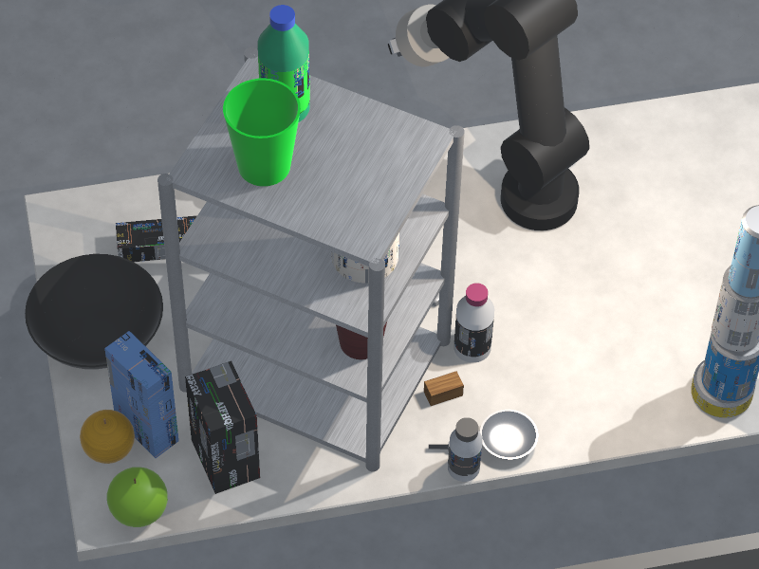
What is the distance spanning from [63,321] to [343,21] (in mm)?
1625

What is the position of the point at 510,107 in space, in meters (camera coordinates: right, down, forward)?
(0.259, -0.349, 4.621)

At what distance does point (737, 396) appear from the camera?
316.7 centimetres

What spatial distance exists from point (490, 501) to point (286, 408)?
3.257 ft

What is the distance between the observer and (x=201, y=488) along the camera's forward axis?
3131mm

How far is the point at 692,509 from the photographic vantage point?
410.4 cm

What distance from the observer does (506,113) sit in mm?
4613

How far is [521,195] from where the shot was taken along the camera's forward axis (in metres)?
3.377

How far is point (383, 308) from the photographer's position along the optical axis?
9.335 feet

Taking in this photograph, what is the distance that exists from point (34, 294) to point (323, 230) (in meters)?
0.611

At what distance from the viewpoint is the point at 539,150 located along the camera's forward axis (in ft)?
10.702

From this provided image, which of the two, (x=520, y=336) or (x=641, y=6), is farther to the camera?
(x=641, y=6)

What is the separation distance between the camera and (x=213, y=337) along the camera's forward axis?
10.119 feet

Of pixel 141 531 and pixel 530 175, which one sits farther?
pixel 530 175

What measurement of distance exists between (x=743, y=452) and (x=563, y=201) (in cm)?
98.1

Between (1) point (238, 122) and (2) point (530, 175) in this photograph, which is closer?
(1) point (238, 122)

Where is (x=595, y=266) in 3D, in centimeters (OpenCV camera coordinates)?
(30.8, -2.5, 335.0)
